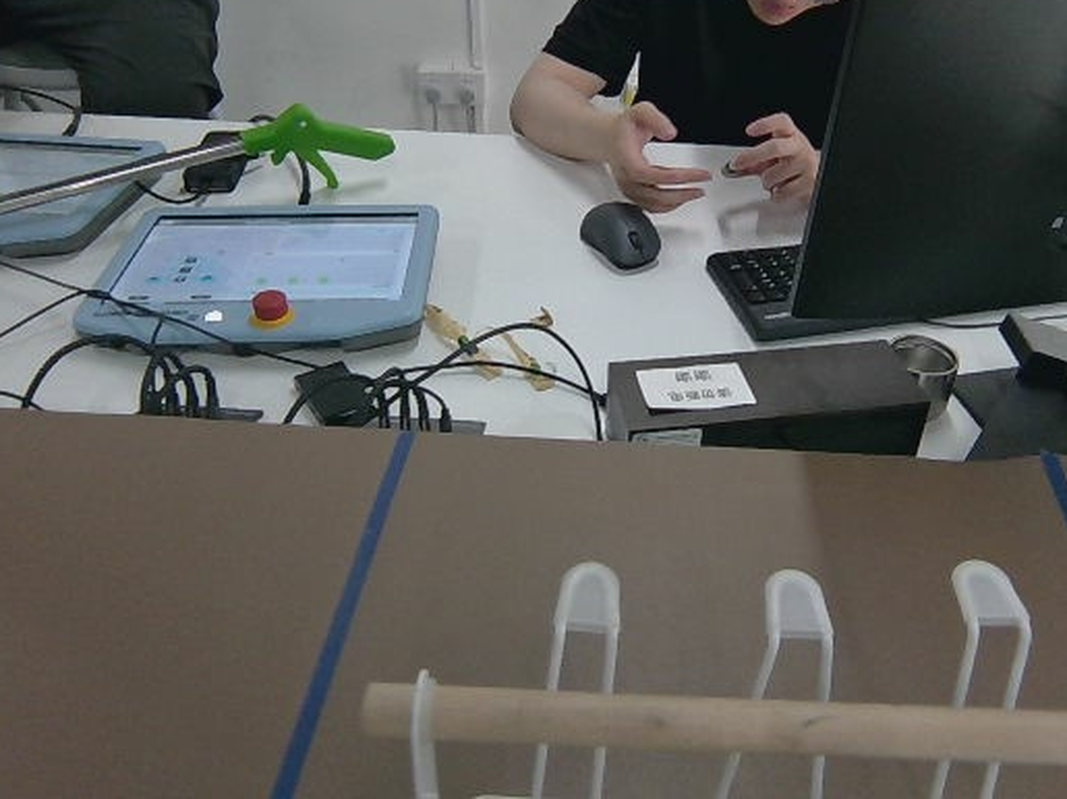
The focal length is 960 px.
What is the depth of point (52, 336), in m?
0.846
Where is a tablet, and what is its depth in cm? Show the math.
Pixel: (220, 276)
Endpoints: (97, 281), (429, 276)
Span in pixels = sqrt((429 - 97)^2 + (281 - 276)^2) = 332 px
Actual span: about 29.7 cm
Depth = focal length * actual span / span in pixels = 960 * 29.7 / 332 = 85.9 cm
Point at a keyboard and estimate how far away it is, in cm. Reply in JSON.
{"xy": [755, 276], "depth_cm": 93.5}
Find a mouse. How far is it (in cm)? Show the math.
Pixel: (620, 230)
Endpoints: (600, 256), (643, 214)
Span in pixels = sqrt((643 - 600)^2 + (256 - 214)^2) = 60 px
Actual span: about 6.3 cm
Depth = focal length * actual span / span in pixels = 960 * 6.3 / 60 = 100.8 cm
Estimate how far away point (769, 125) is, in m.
1.024
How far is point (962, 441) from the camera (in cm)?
76.6
